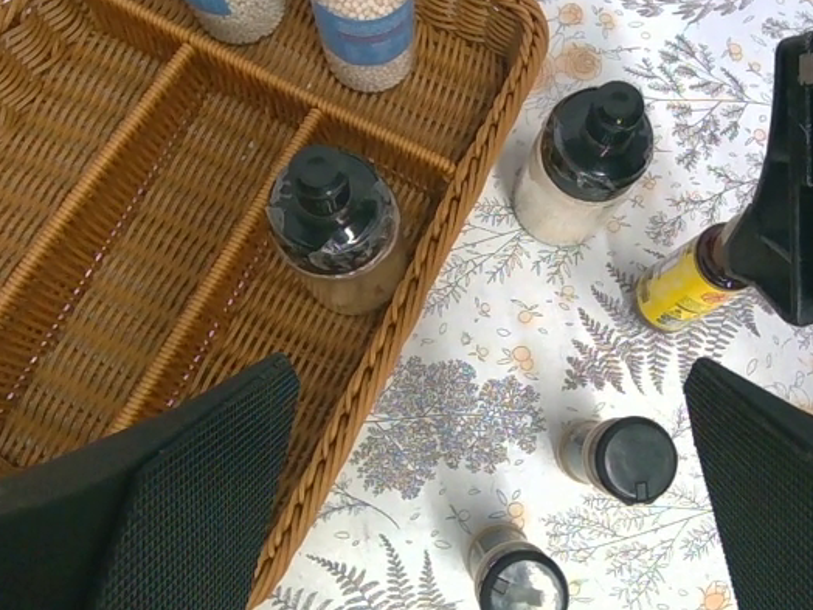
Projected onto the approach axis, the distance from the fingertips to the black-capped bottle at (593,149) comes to 18.6 cm.
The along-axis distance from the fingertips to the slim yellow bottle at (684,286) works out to 15.1 cm.
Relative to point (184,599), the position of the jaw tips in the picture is higher.
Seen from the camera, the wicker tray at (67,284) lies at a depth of 37.9 cm.
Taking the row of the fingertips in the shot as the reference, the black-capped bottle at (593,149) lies above it.
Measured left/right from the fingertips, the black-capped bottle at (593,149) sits 4.7 cm right.
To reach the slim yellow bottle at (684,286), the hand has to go right.
